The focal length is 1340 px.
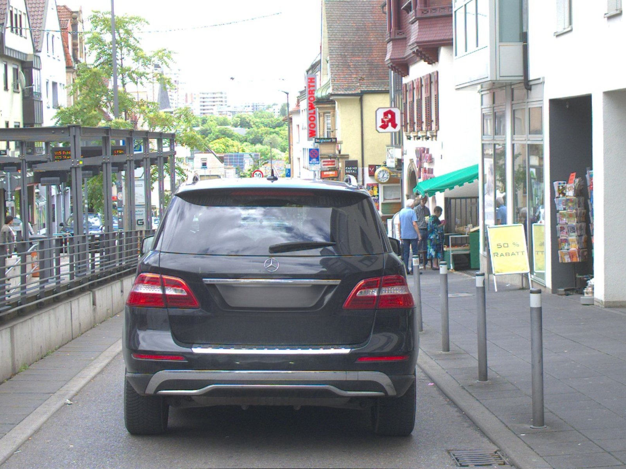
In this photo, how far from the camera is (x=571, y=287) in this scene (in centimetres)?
2146

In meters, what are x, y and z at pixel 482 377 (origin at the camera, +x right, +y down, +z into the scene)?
(1.52, 1.27, 12.03)

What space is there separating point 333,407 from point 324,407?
2.8 inches

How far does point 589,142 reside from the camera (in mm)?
21268

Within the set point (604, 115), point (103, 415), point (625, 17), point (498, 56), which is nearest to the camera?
point (103, 415)

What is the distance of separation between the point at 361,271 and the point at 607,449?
6.31ft

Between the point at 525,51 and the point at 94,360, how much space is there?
11743 mm

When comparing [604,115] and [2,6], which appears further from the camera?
[2,6]

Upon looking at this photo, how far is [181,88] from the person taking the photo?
36.6 metres

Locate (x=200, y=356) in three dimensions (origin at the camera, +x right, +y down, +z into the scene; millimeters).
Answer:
(-667, 722, 7978)

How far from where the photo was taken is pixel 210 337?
7993 millimetres

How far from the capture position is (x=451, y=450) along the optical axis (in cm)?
870

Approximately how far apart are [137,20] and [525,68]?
50.6 ft

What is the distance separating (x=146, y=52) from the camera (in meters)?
37.1

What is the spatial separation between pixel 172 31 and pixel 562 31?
25.7m

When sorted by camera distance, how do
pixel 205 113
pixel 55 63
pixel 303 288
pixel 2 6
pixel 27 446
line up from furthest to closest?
pixel 55 63
pixel 2 6
pixel 205 113
pixel 27 446
pixel 303 288

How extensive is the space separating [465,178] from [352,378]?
2397 cm

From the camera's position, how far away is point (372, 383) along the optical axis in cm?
796

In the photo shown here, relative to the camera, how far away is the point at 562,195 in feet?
70.1

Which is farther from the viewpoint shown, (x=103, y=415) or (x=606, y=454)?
(x=103, y=415)

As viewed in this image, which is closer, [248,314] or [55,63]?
[248,314]

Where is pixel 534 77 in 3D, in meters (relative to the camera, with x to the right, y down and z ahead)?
(3.75, -2.64, 22.79)

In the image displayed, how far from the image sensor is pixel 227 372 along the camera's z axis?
7.88 m
